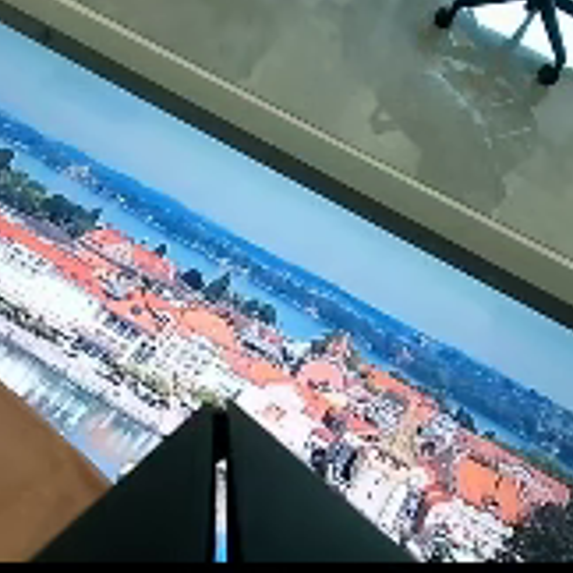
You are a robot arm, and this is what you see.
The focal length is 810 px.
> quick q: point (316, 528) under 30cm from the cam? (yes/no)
yes
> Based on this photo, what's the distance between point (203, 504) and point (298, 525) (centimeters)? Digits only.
1.9
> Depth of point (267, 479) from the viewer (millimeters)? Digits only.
154
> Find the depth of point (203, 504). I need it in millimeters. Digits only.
144
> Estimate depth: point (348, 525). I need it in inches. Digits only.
5.5
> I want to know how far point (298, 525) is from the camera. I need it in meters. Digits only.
0.137
